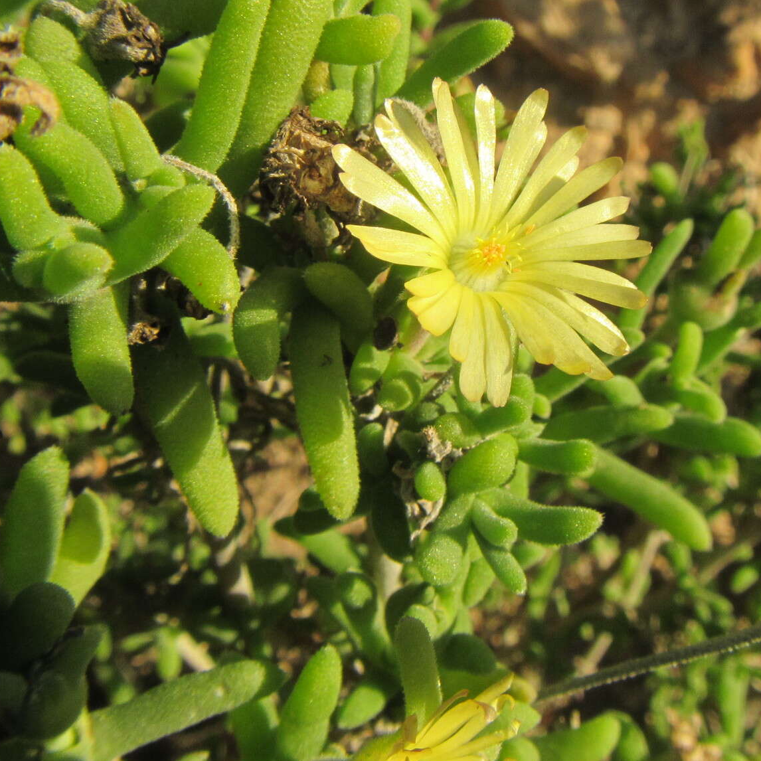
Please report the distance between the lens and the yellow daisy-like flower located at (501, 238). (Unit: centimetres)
10.0 centimetres
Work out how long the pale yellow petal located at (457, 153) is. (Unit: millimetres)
15 millimetres
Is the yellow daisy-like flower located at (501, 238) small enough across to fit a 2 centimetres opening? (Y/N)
N
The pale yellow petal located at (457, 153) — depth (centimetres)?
9.5 centimetres
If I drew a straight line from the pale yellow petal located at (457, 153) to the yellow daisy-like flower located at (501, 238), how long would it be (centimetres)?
1.1 centimetres
